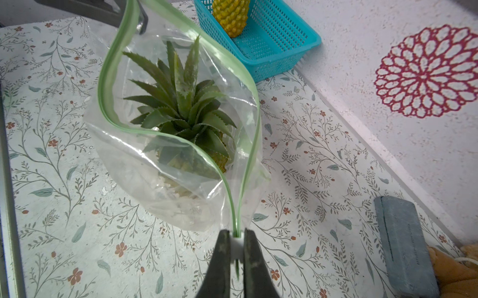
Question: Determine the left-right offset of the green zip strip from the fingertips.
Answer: Left: 83mm

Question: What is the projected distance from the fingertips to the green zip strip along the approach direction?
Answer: About 97mm

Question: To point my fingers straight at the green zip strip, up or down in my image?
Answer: Up

